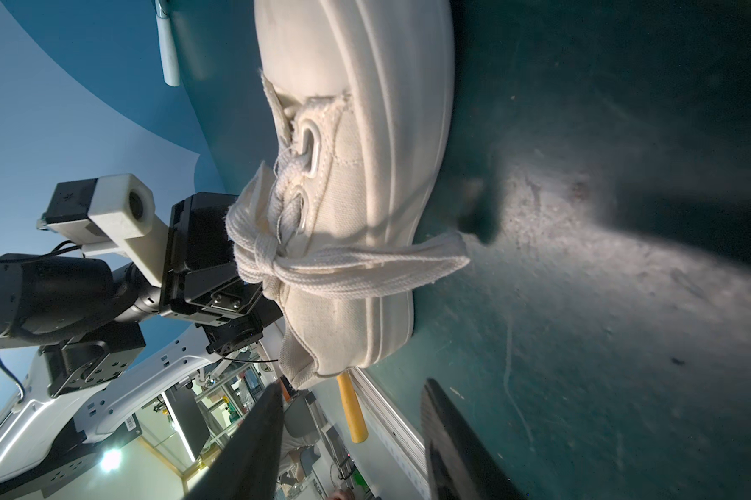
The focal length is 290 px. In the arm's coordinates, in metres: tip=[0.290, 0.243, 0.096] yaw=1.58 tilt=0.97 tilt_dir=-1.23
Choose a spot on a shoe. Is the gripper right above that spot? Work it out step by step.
Shoe: at (322, 219)
Spot straight below the gripper: (494, 269)
Error right in the picture ≈ -0.057 m
Error up in the picture ≈ 0.019 m
Picture right, in the arm's axes = (cos(yaw), sin(yaw)) = (cos(1.58), sin(1.58)) = (-0.009, 1.000)
Picture up, in the arm's axes = (-sin(yaw), cos(yaw)) = (-1.000, -0.009)
Move = error right × picture right + error up × picture up = -0.057 × (-0.009, 1.000) + 0.019 × (-1.000, -0.009) = (-0.018, -0.057) m
New position = tip + move = (0.290, 0.243) + (-0.018, -0.057) = (0.272, 0.186) m
Distance to move = √((-0.018)² + (-0.057)²) = 0.060 m
Lined up (within 0.02 m)? 0.060 ≥ 0.02, so no
